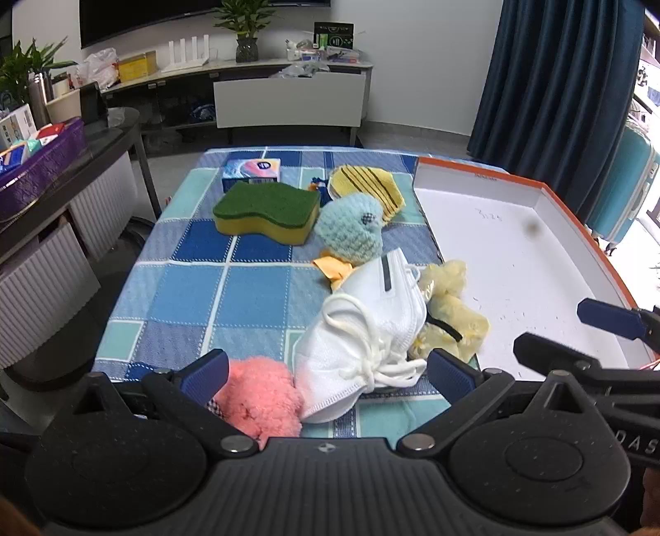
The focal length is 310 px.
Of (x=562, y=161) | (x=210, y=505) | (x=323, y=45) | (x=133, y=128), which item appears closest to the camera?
(x=210, y=505)

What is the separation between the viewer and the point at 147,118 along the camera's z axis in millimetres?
1168

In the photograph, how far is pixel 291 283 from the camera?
0.898 ft

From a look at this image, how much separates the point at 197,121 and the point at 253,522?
5.019 feet

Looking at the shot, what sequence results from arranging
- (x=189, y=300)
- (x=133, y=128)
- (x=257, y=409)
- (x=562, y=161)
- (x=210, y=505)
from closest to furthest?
1. (x=210, y=505)
2. (x=257, y=409)
3. (x=189, y=300)
4. (x=133, y=128)
5. (x=562, y=161)

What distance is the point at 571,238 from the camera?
0.328 meters

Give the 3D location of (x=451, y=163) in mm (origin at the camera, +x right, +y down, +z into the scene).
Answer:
(166, -162, 378)

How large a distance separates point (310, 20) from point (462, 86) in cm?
92.6

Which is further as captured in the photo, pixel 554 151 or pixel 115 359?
pixel 554 151

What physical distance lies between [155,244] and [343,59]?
1269mm

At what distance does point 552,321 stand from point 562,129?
1118 mm

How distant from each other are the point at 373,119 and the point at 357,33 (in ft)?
1.769

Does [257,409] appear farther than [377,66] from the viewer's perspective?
No

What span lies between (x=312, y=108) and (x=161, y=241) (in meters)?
1.040

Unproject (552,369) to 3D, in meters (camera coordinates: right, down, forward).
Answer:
(0.105, 0.042, 0.114)

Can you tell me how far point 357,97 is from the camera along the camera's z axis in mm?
1074

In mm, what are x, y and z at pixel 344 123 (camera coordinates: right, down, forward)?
(58, -659, 1163)

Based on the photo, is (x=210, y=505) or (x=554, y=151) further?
(x=554, y=151)

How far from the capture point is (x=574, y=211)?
33.07 inches

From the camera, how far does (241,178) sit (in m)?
0.361

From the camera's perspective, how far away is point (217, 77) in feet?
3.434

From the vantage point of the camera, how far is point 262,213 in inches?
11.68

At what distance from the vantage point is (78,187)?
1.105 ft
